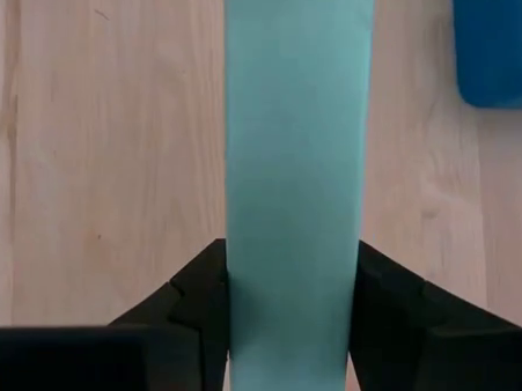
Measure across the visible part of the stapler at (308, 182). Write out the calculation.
Real span ≈ 2.7 cm
Edges: (226, 182), (362, 182)
Span in the image = 362 - 226 = 136 px
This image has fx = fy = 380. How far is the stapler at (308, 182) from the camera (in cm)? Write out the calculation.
Depth = focal length × real span / span in the image = 380 × 2.7 / 136 = 7.5 cm
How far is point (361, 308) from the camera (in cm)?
8.1
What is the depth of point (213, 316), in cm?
6.9
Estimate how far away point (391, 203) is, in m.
0.268
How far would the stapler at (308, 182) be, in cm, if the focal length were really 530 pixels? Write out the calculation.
Depth = focal length × real span / span in the image = 530 × 2.7 / 136 = 10.5 cm
